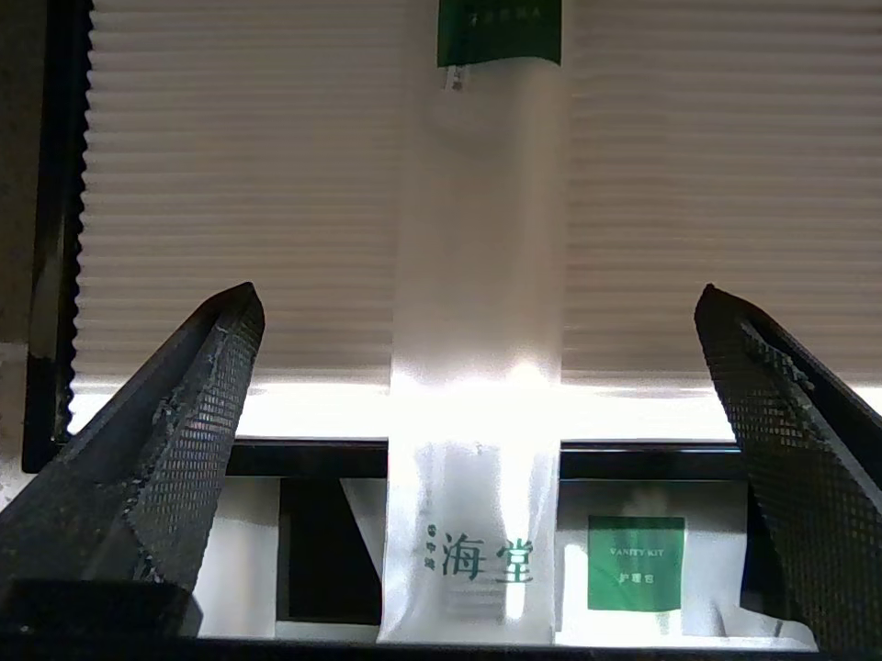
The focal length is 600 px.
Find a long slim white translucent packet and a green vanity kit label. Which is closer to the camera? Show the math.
Long slim white translucent packet: at (478, 296), depth ≈ 12.9 cm
Green vanity kit label: at (633, 543), depth ≈ 17.9 cm
Compare the depths: 12.9 < 17.9
Closer to the camera: long slim white translucent packet
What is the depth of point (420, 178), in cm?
13.5
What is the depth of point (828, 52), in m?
0.15
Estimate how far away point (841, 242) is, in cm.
14.2
